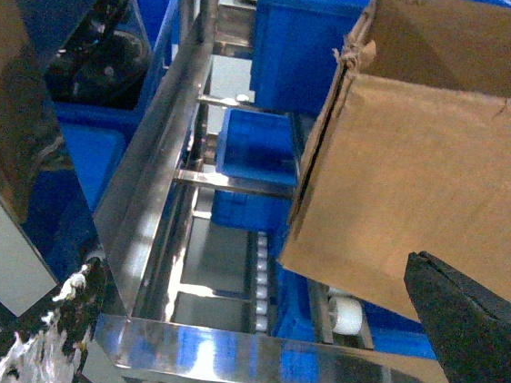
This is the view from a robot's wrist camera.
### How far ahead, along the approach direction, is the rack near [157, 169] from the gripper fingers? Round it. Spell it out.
fourteen inches

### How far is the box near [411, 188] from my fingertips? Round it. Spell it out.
seven inches

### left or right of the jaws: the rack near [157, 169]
left

